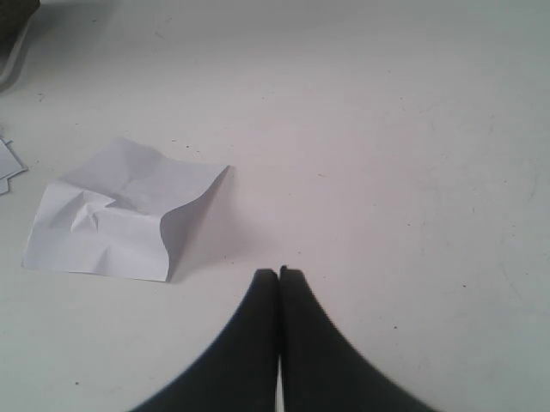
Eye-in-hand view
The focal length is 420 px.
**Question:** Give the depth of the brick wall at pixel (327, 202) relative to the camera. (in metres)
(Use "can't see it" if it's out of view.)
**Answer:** can't see it

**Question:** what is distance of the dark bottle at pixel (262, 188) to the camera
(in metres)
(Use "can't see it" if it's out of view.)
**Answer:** can't see it

**Question:** Give a pixel on the crumpled paper, and its distance along the optical axis in metres. (Use "can't see it" if it's out of view.)
**Answer:** (121, 219), 0.282 meters

**Question:** Point to the table, then give the depth in metres. (Use "can't see it" if it's out of view.)
**Answer:** (412, 129), 0.381 meters

